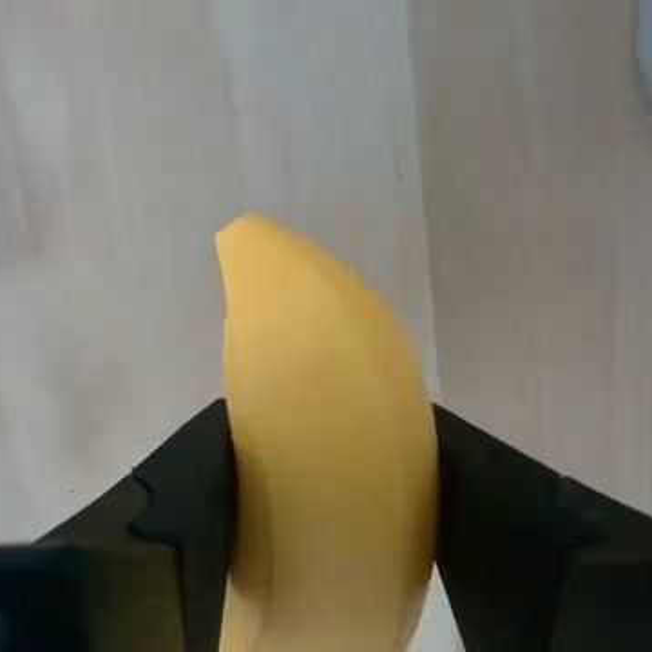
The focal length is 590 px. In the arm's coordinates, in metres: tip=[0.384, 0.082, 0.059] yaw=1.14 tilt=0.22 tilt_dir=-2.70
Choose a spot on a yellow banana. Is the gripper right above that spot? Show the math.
Yellow banana: at (323, 417)
Spot straight below the gripper: (336, 434)
Offset right in the image ≈ 0.000 m
Offset up in the image ≈ 0.011 m
Image right, in the arm's axes = (cos(yaw), sin(yaw)) = (cos(1.14), sin(1.14)) = (0.418, 0.909)
Image up, in the arm's axes = (-sin(yaw), cos(yaw)) = (-0.909, 0.418)
Move = offset right × image right + offset up × image up = 0.000 × (0.418, 0.909) + 0.011 × (-0.909, 0.418) = (-0.010, 0.005) m
Target = tip + move = (0.384, 0.082) + (-0.010, 0.005) = (0.374, 0.087) m
Distance to move = √((-0.010)² + 0.005²) = 0.011 m
Lined up (within 0.02 m)? 0.011 < 0.02, so yes
